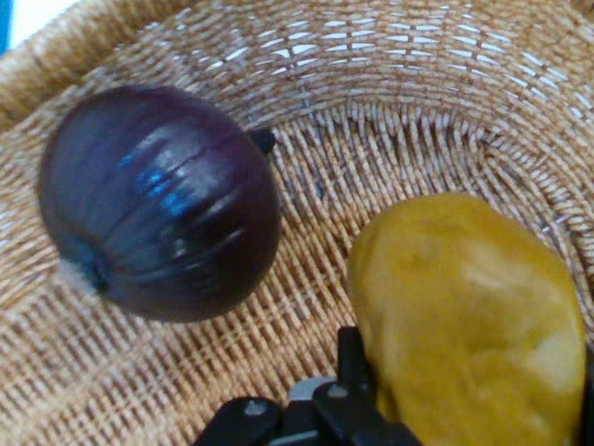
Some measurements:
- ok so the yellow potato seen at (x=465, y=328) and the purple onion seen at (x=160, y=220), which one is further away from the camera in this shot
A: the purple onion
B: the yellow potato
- A
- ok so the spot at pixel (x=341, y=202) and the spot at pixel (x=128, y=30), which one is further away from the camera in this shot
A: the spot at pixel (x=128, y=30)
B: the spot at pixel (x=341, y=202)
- B
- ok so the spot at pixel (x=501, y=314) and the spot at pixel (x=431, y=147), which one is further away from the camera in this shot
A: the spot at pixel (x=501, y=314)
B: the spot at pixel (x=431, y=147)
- B
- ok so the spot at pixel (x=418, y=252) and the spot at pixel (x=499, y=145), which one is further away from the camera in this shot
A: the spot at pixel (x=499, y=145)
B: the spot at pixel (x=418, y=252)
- A
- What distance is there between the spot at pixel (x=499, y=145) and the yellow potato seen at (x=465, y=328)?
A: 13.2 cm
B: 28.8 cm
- A
